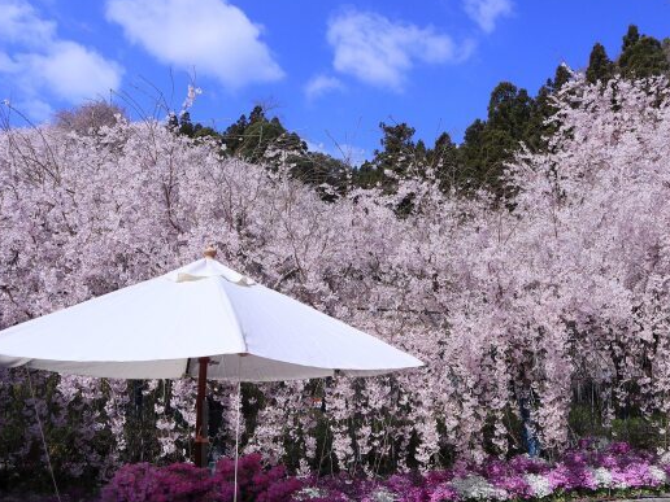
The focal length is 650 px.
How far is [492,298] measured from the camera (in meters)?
8.43

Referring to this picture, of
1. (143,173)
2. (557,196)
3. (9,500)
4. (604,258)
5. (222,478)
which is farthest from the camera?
(557,196)

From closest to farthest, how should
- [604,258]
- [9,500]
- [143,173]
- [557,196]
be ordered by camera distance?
1. [9,500]
2. [143,173]
3. [604,258]
4. [557,196]

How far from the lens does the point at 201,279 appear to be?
4.31 meters

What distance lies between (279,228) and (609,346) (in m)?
5.13

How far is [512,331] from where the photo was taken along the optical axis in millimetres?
8271

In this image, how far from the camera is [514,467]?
7.78 m

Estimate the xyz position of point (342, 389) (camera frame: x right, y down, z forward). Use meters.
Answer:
(0.08, 1.58, 7.33)

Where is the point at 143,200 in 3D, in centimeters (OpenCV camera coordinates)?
(-239, -63, 821)

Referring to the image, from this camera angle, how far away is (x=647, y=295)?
8.53 m

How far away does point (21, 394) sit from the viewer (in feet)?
29.1

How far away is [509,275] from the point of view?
840 centimetres

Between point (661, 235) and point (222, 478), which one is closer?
point (222, 478)

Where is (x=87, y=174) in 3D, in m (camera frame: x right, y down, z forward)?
(-3.47, -1.07, 9.27)

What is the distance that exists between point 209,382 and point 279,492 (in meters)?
3.19

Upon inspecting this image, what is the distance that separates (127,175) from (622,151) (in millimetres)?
7930

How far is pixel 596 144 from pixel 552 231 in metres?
2.87

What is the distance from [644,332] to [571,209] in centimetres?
349

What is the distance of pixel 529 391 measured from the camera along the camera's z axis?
854 centimetres

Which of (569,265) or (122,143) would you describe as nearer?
(569,265)

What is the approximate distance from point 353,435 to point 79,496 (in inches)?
130

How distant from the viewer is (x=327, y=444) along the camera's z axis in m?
8.41

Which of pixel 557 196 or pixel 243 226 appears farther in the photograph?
pixel 557 196
